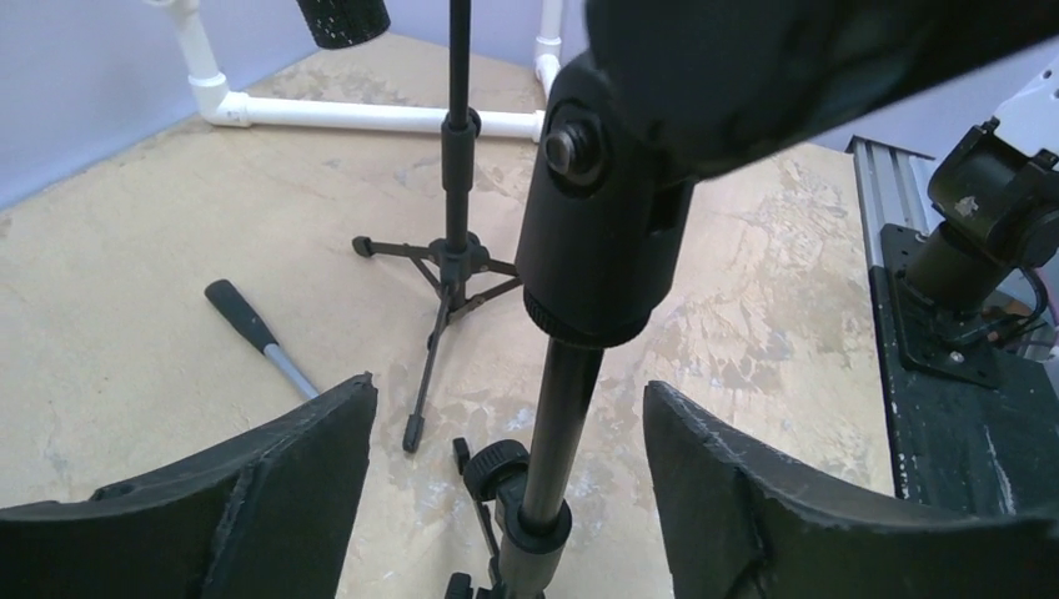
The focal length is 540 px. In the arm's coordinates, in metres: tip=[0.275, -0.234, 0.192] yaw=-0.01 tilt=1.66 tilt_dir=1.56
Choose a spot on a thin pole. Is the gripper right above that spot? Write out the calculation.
Thin pole: pixel (556, 412)
Where the gripper would land: (507, 449)
Error right in the image ~ 0.009 m
Error up in the image ~ -0.029 m, ignoring height (the point only appears above the landing spot because of the viewpoint)
Image right, in the arm's axes = (cos(yaw), sin(yaw)) = (cos(-0.01), sin(-0.01)) = (1.000, -0.010)
Image up, in the arm's axes = (-sin(yaw), cos(yaw)) = (0.010, 1.000)
Move = error right * image right + error up * image up = 0.009 * (1.000, -0.010) + (-0.029) * (0.010, 1.000) = (0.009, -0.029) m
New position = tip + move = (0.275, -0.234) + (0.009, -0.029) = (0.284, -0.263) m
Length of the move = sqrt(0.009**2 + (-0.029)**2) = 0.030 m
Lined up (within 0.02 m)? 0.030 >= 0.02, so no
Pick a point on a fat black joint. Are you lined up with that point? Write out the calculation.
Fat black joint: pixel (600, 238)
Where the gripper would land: (507, 449)
Error right in the image ~ 0.011 m
Error up in the image ~ -0.031 m, ignoring height (the point only appears above the landing spot because of the viewpoint)
Image right, in the arm's axes = (cos(yaw), sin(yaw)) = (cos(-0.01), sin(-0.01)) = (1.000, -0.010)
Image up, in the arm's axes = (-sin(yaw), cos(yaw)) = (0.010, 1.000)
Move = error right * image right + error up * image up = 0.011 * (1.000, -0.010) + (-0.031) * (0.010, 1.000) = (0.011, -0.031) m
New position = tip + move = (0.275, -0.234) + (0.011, -0.031) = (0.286, -0.265) m
Length of the move = sqrt(0.011**2 + (-0.031)**2) = 0.033 m
Lined up (within 0.02 m)? 0.033 >= 0.02, so no
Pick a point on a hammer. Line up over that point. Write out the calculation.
Hammer: pixel (256, 333)
Where the gripper would land: (507, 449)
Error right in the image ~ -0.173 m
Error up in the image ~ 0.158 m
Image right, in the arm's axes = (cos(yaw), sin(yaw)) = (cos(-0.01), sin(-0.01)) = (1.000, -0.010)
Image up, in the arm's axes = (-sin(yaw), cos(yaw)) = (0.010, 1.000)
Move = error right * image right + error up * image up = -0.173 * (1.000, -0.010) + 0.158 * (0.010, 1.000) = (-0.171, 0.160) m
New position = tip + move = (0.275, -0.234) + (-0.171, 0.160) = (0.104, -0.074) m
Length of the move = sqrt((-0.171)**2 + 0.160**2) = 0.234 m
Lined up to begin with (within 0.02 m)? 0.234 >= 0.02, so no
